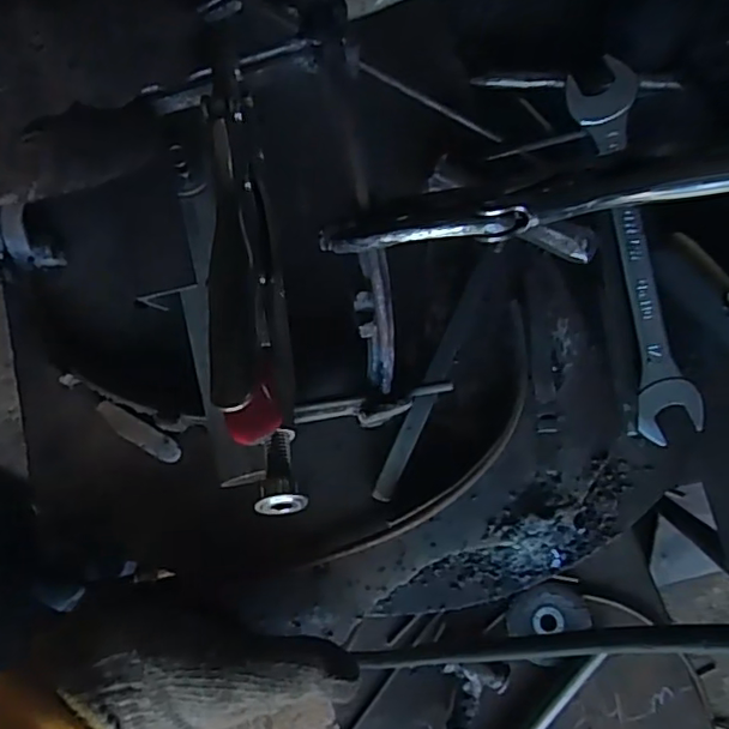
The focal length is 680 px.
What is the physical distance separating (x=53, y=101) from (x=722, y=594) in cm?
122.4

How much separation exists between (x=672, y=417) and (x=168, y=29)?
12.16 inches

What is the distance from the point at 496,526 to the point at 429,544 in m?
0.035

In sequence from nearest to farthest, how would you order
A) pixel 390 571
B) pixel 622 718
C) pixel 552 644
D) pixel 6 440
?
pixel 390 571, pixel 552 644, pixel 622 718, pixel 6 440

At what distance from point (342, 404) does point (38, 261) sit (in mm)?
178

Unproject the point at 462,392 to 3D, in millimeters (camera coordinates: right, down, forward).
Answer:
(51, 15, 357)

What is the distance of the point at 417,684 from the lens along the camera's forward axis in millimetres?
625

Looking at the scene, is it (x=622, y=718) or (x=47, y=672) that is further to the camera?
(x=622, y=718)

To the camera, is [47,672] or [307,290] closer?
[47,672]

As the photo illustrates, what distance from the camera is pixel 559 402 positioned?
0.357 meters

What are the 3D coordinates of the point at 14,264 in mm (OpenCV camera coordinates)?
(-180, -52, 351)

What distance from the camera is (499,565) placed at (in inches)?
14.24

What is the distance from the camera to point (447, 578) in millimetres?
360

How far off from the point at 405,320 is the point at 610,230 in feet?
0.406

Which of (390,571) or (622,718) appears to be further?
(622,718)

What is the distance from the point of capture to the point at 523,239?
1.219 feet

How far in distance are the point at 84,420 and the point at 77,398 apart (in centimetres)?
1.2

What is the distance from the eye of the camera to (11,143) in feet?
0.722

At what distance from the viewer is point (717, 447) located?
1.287ft

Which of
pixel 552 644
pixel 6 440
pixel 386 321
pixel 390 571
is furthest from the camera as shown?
pixel 6 440

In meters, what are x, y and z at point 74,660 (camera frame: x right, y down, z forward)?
(-0.123, 0.126, 0.290)

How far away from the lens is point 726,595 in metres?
1.117

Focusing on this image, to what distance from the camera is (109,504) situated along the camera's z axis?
1.120 ft
